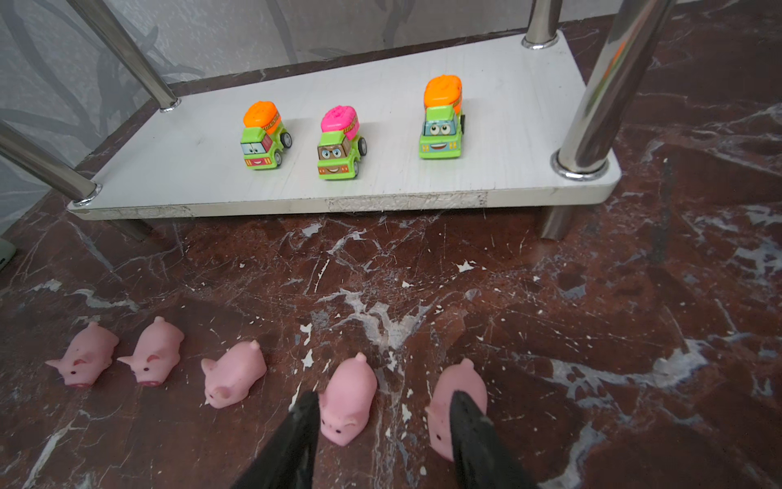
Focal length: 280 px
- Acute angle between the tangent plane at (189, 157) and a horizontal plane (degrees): 1
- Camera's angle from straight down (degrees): 37
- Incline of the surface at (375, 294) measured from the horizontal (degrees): 0
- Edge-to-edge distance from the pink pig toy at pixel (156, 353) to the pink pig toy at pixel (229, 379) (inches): 1.9
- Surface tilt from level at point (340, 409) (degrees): 9
